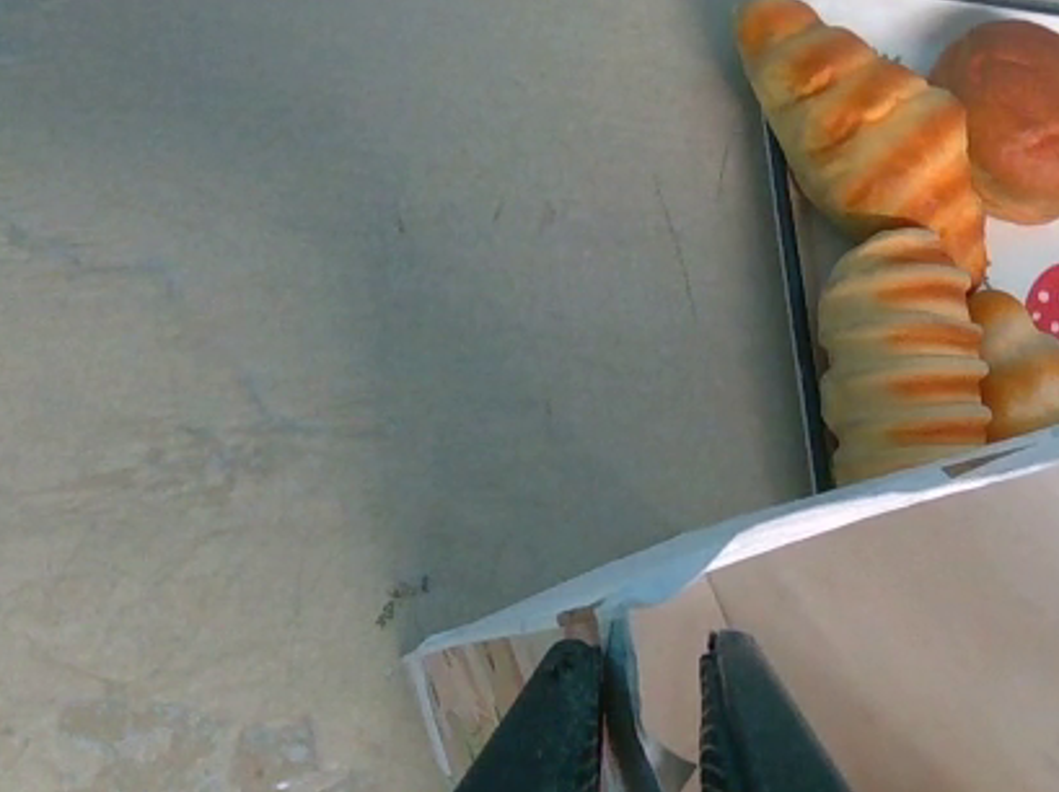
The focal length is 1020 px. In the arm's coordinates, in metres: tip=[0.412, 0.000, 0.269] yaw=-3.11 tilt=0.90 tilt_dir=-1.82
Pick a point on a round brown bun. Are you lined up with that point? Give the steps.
Round brown bun: pixel (1044, 125)
Where the gripper would land if it went straight down: (650, 685)
Offset right in the image: about 0.250 m
Offset up in the image: about 0.240 m
Image right, in the arm's axes = (cos(yaw), sin(yaw)) = (cos(-3.11), sin(-3.11)) = (-1.000, -0.032)
Image up, in the arm's axes = (-sin(yaw), cos(yaw)) = (0.032, -1.000)
Move = offset right * image right + offset up * image up = 0.250 * (-1.000, -0.032) + 0.240 * (0.032, -1.000) = (-0.242, -0.248) m
Goal = tip + move = (0.412, 0.000) + (-0.242, -0.248) = (0.170, -0.248) m
Length of the move = sqrt((-0.242)^2 + (-0.248)^2) = 0.347 m
Lined up (within 0.02 m)? 0.347 >= 0.02, so no
